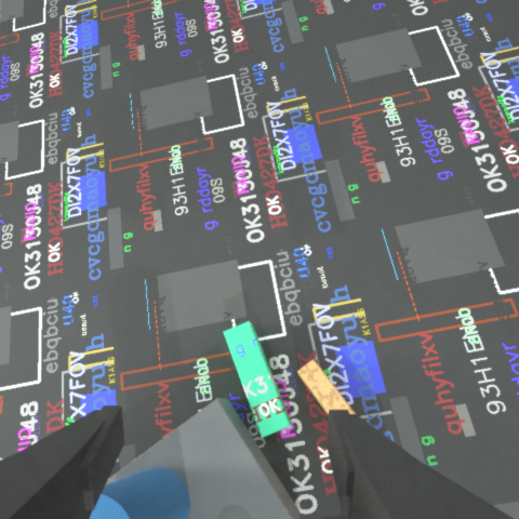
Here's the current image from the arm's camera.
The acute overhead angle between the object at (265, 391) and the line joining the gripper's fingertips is 68 deg.
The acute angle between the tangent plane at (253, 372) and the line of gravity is 90 deg.
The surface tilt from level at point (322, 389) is 1 deg.
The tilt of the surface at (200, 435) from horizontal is 0 deg.
